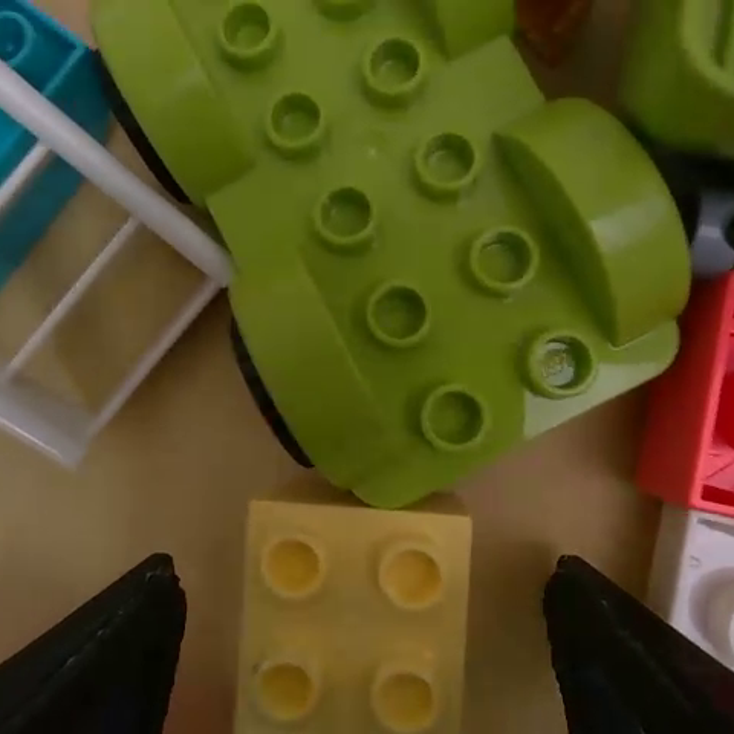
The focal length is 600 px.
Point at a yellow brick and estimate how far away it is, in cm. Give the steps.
Position in the image: (357, 610)
Edges: (242, 605), (466, 617)
Apparent size = √((466 - 242)² + (617 - 605)²) = 224 px
Real size ≈ 3.3 cm
Depth = focal length · real size / apparent size = 600 · 3.3 / 224 = 8.8 cm
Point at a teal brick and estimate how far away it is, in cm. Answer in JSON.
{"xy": [54, 77], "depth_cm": 9.8}
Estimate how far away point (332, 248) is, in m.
0.089
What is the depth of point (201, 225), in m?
0.106
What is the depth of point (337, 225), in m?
0.090
